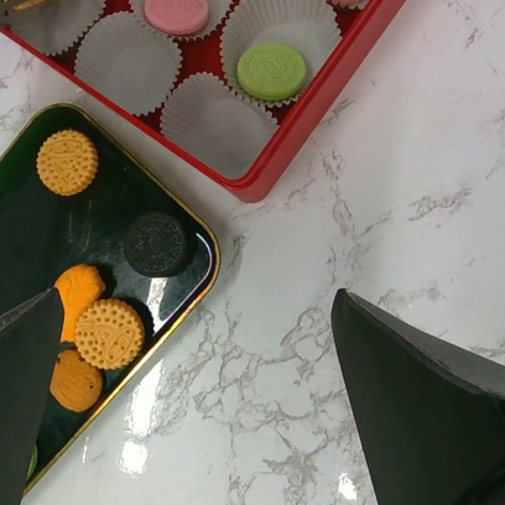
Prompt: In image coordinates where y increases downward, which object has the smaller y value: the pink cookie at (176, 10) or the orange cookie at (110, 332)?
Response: The pink cookie

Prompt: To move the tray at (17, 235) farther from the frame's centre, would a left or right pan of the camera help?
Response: Right

